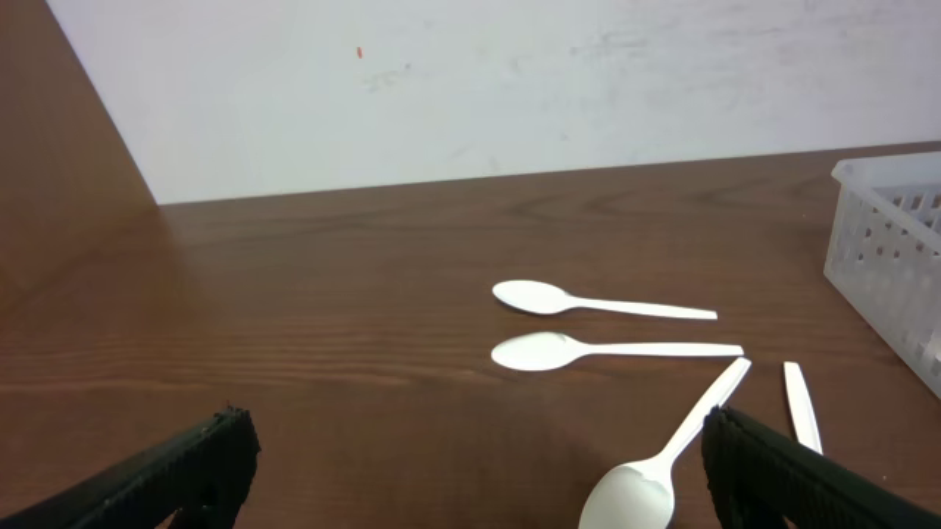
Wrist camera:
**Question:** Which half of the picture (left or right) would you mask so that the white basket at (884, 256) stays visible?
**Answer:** Left

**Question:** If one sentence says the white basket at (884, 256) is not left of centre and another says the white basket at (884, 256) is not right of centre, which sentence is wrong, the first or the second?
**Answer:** The second

